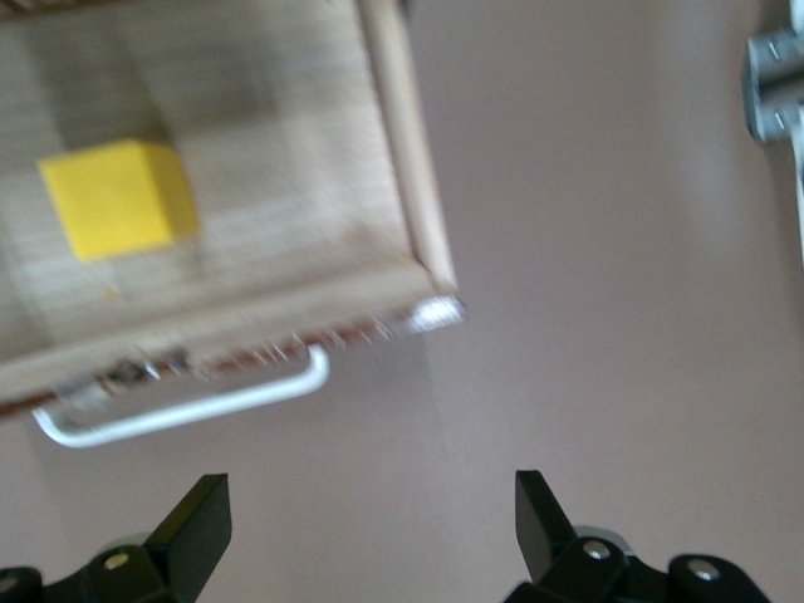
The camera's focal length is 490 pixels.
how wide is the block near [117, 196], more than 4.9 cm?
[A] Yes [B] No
A
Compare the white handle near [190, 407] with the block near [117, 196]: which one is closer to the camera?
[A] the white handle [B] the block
B
